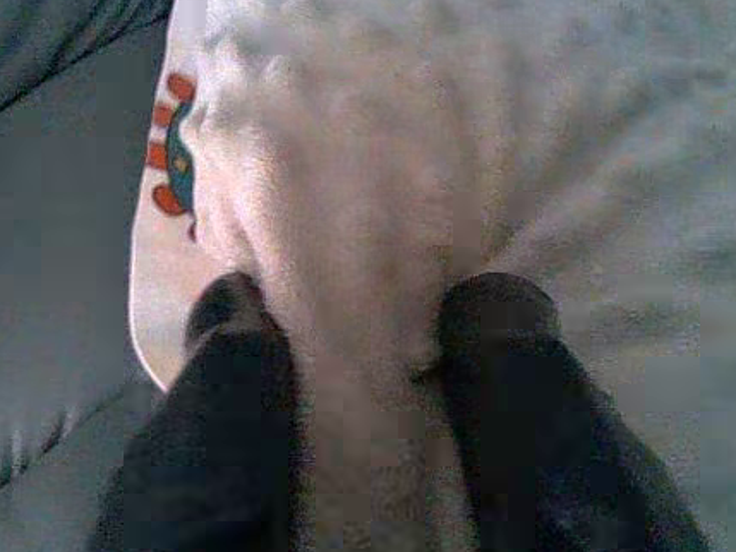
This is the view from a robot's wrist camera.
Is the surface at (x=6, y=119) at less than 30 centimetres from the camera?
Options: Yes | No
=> No
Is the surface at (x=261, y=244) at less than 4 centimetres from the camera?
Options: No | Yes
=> No
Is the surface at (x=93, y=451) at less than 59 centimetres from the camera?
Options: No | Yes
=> Yes
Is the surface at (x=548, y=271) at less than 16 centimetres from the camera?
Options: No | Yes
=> Yes
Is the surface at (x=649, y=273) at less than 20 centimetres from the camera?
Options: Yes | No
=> Yes
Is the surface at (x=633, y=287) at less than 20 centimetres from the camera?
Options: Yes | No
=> Yes
